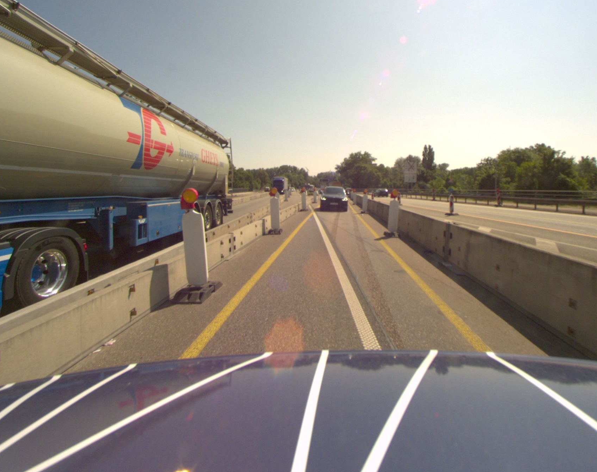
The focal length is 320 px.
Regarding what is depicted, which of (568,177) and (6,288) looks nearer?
(6,288)

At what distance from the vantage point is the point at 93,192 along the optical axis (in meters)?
5.83

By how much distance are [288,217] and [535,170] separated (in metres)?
24.9

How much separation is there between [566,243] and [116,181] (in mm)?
12565

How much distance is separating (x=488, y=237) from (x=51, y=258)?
12.0m

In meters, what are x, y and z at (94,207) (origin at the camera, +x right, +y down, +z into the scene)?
(-3.69, -0.56, 6.24)

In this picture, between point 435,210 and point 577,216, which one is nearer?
point 577,216

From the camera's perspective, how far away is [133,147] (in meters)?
6.33

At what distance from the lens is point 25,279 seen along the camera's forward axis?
4.20 m

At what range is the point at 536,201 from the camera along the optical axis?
21.5 metres

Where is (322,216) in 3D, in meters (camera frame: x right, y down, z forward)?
(1.48, -1.16, 17.96)

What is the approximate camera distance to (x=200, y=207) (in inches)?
425

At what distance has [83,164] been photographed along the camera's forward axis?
5.11 m

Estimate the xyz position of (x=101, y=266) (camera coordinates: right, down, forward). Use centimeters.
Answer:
(-353, 51, 634)

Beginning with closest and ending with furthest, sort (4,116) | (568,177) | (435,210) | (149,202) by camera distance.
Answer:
(4,116)
(149,202)
(435,210)
(568,177)

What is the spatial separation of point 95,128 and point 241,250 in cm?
411

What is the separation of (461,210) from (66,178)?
23.2m

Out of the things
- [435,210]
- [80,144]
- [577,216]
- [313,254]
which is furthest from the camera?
[435,210]

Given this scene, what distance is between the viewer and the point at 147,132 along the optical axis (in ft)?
22.7

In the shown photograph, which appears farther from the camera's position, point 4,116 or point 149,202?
point 149,202

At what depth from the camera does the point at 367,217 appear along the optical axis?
1796 centimetres

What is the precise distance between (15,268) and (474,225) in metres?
15.5

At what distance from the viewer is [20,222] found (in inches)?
187
